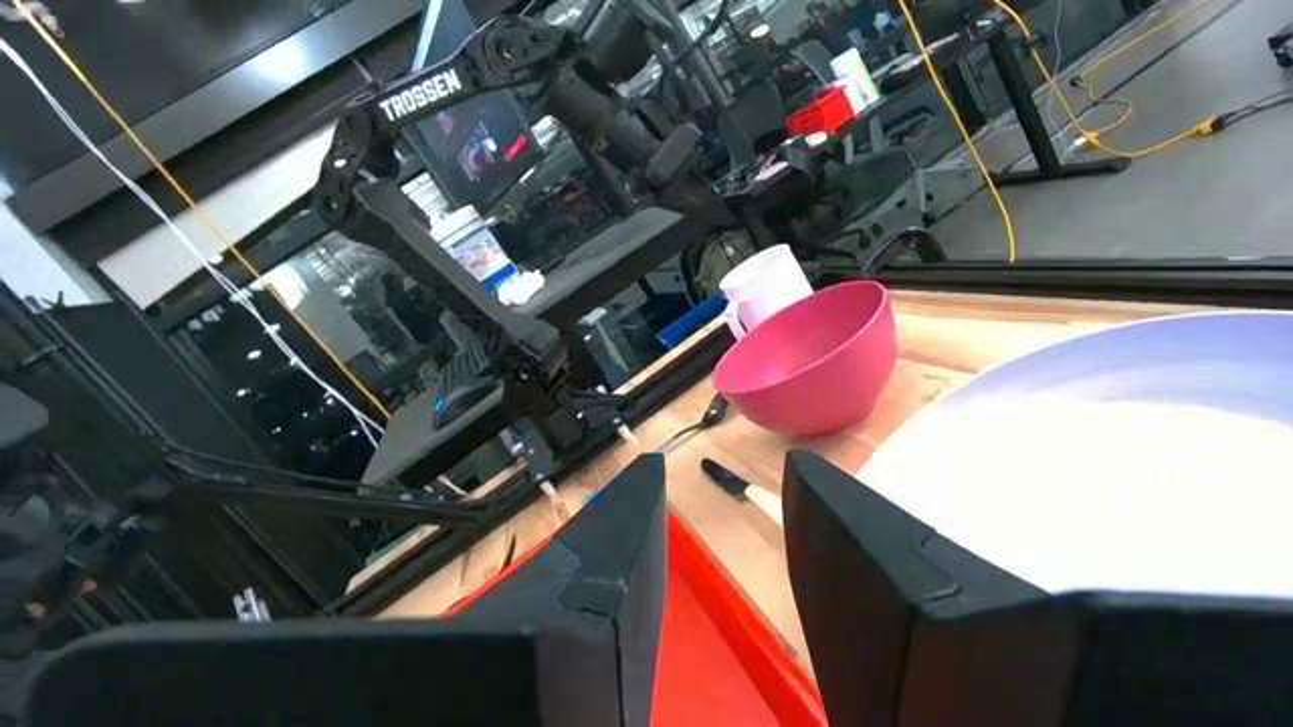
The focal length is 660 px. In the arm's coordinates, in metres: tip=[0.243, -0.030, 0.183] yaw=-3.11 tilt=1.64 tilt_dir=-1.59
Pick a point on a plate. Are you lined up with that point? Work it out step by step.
Plate: pixel (1132, 465)
Going straight down, the gripper lands: below the picture
Gap right in the picture ~ 0.139 m
Gap up in the picture ~ 0.200 m
Picture right, in the arm's axes = (cos(yaw), sin(yaw)) = (cos(-3.11), sin(-3.11)) = (-1.000, -0.032)
Picture up, in the arm's axes = (-sin(yaw), cos(yaw)) = (0.032, -1.000)
Move = gap right * picture right + gap up * picture up = 0.139 * (-1.000, -0.032) + 0.200 * (0.032, -1.000) = (-0.133, -0.204) m
New position = tip + move = (0.243, -0.030) + (-0.133, -0.204) = (0.110, -0.234) m
Length of the move = sqrt((-0.133)**2 + (-0.204)**2) = 0.244 m
Lined up (within 0.02 m)? 0.244 >= 0.02, so no
